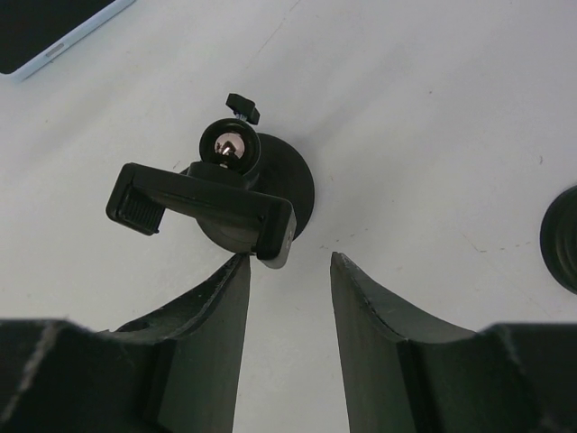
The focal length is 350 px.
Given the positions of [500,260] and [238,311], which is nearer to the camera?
[238,311]

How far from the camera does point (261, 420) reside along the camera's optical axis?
32.3cm

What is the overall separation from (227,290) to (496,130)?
0.350 meters

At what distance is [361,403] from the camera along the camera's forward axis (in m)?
0.081

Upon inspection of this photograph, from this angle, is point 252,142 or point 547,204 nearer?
point 252,142

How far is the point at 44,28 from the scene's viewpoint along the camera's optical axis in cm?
32.1

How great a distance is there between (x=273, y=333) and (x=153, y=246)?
137mm

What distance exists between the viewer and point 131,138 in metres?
0.329

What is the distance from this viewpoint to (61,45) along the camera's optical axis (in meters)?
0.323

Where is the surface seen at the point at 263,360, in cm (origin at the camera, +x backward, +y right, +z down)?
(-32.5, -2.7, 13.1)

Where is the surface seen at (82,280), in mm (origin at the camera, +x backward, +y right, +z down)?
(-320, -193, 57)

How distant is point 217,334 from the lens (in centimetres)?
8.6

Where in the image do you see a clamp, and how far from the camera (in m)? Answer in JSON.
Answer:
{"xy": [204, 207], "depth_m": 0.140}

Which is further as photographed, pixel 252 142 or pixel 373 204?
pixel 373 204

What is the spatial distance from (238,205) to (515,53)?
0.367m

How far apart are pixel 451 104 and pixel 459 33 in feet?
0.241

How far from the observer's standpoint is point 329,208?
0.336 metres

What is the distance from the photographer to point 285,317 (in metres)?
0.328
